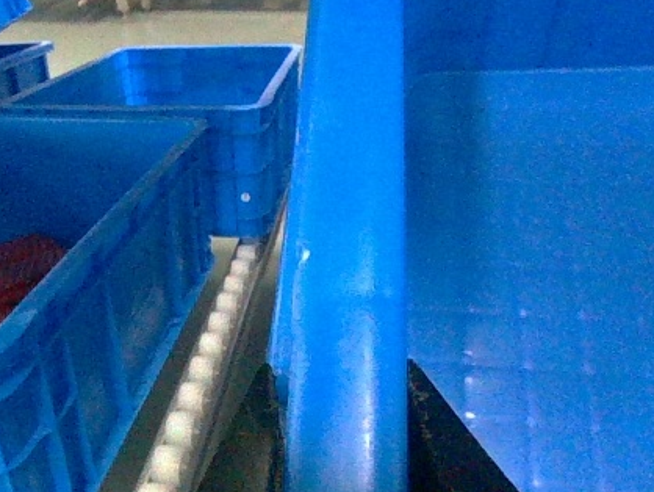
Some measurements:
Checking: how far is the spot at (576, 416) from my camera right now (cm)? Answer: 23.3 centimetres
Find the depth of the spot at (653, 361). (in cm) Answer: 24.3 centimetres
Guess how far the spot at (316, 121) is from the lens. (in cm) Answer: 10.8 centimetres
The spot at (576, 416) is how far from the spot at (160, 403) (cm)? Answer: 40.8 centimetres
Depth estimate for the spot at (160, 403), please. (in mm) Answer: 555 millimetres
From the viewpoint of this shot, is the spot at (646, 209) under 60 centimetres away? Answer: yes
